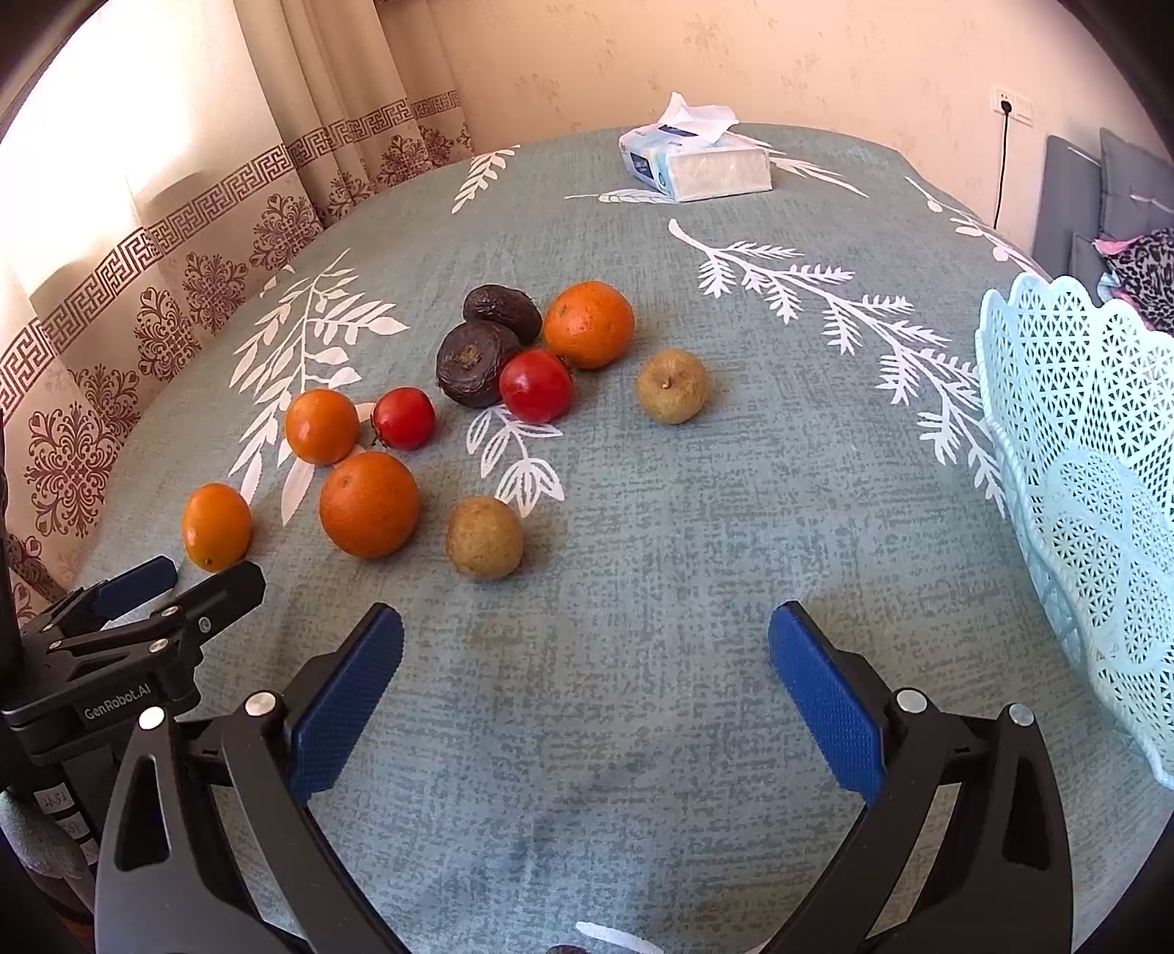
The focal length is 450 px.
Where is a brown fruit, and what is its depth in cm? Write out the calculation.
Pixel: (485, 538)
Edge pixels: (485, 495), (485, 580)
Span in pixels = 580 - 495 = 85 px
Actual span ≈ 2.6 cm
Distance = focal length * actual span / span in pixels = 450 * 2.6 / 85 = 13.8 cm
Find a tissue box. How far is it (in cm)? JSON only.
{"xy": [694, 162], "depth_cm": 27.6}
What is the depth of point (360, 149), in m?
0.61
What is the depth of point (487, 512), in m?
0.14
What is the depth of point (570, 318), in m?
0.18
